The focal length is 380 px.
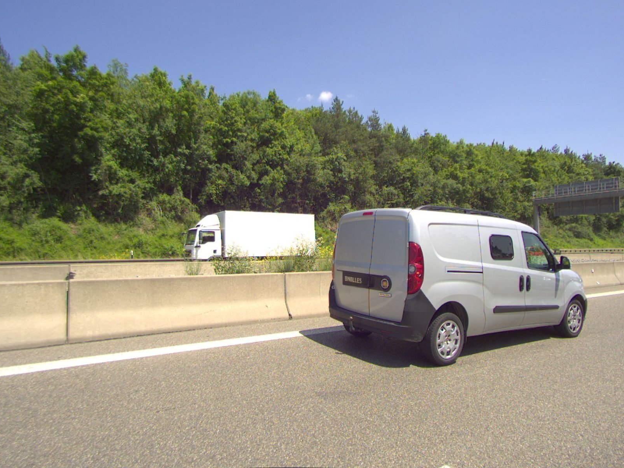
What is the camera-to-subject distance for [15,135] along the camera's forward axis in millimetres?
26844

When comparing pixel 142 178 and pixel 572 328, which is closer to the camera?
pixel 572 328

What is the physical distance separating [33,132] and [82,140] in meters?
3.81

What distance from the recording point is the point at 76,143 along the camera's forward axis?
28.7 m

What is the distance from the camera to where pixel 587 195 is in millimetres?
49453

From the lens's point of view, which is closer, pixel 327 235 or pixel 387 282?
pixel 387 282

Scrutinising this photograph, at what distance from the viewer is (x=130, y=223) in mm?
31812

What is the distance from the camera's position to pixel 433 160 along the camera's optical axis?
5563cm

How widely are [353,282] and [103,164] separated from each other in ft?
102

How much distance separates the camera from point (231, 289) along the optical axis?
655 centimetres

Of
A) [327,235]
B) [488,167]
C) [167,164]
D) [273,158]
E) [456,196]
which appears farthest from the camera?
[488,167]

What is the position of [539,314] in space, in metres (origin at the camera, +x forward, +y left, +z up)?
(5.93, -3.40, -1.15)

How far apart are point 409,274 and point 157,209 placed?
3422cm

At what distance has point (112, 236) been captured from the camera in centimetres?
2987

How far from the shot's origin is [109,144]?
113 ft

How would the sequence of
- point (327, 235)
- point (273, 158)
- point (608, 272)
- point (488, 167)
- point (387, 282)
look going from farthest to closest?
point (488, 167), point (273, 158), point (608, 272), point (327, 235), point (387, 282)

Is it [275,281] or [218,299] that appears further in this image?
[275,281]

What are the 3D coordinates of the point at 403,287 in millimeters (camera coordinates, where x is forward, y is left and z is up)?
(4438, -1040, -590)

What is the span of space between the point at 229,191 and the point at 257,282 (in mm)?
31811

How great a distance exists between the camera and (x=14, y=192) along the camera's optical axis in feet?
91.9

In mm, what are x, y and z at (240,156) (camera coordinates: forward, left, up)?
(37295, 7037, 7278)

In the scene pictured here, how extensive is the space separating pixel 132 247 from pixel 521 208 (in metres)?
60.7

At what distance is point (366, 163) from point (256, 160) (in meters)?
15.4
